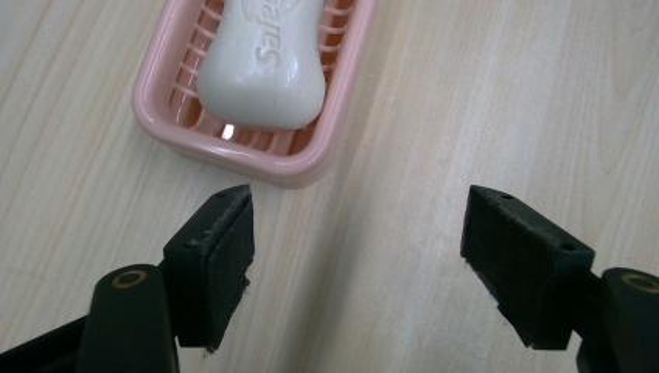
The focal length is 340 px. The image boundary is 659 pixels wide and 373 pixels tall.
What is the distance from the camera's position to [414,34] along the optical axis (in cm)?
17.7

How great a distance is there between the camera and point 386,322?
0.526 feet

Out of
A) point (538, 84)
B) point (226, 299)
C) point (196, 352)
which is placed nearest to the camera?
point (226, 299)

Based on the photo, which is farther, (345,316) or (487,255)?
(345,316)

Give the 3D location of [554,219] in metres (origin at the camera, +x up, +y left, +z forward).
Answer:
(-0.017, -0.113, 0.168)

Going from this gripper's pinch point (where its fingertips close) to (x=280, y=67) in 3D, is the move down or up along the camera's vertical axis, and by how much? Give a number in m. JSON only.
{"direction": "up", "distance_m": 0.051}

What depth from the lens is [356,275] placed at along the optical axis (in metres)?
0.162

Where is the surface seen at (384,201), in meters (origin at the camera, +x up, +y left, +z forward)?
(-0.007, -0.027, 0.167)

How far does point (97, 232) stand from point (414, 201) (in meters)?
0.154

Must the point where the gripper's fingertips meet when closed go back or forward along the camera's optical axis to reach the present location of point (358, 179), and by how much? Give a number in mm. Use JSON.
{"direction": "forward", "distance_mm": 54}

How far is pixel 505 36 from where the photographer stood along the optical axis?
0.178 m

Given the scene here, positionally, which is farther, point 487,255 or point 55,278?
point 55,278

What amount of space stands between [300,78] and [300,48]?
11mm

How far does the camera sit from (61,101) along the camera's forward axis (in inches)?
6.59

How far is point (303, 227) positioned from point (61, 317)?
12.0 centimetres

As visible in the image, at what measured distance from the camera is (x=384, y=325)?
0.160 metres

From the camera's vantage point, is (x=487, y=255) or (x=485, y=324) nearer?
(x=487, y=255)

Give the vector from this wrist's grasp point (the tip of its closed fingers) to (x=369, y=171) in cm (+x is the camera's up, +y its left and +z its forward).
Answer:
(1.5, -1.0, 5.4)

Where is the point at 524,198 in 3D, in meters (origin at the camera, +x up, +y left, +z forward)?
(-0.006, -0.098, 0.169)

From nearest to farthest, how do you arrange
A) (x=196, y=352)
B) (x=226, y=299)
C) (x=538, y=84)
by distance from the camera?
1. (x=226, y=299)
2. (x=196, y=352)
3. (x=538, y=84)

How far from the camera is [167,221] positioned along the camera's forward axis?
162 mm

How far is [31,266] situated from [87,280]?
27 millimetres

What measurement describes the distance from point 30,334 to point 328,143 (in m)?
0.164

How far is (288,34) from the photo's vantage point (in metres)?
0.125

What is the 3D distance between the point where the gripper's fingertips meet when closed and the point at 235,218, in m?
0.044

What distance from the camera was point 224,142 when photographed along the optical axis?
136 millimetres

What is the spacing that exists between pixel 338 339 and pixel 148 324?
4.73 inches
